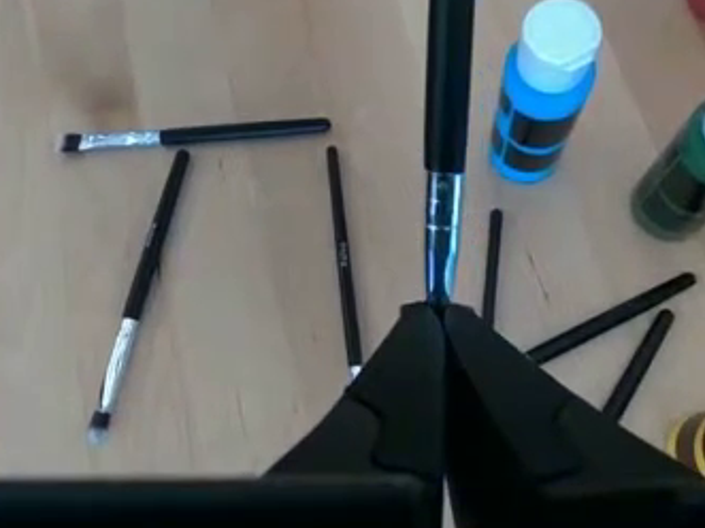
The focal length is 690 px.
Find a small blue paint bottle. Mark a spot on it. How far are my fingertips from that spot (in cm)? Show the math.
Where the fingertips would meet: pixel (445, 337), depth ≈ 10.9 cm
Small blue paint bottle: pixel (548, 62), depth ≈ 23.6 cm
Ahead = object depth - fingertip depth = 23.6 - 10.9 = 12.7 cm
Right of the fingertips ≈ 4.7 cm
Down from the fingertips ≈ -7.2 cm
Distance = √(ahead² + right² + down²) = √(12.7² + 4.7² + (-7.2)²) = 15.3 cm
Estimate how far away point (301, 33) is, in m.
0.357
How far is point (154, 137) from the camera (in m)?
0.337
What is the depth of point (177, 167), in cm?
33.1
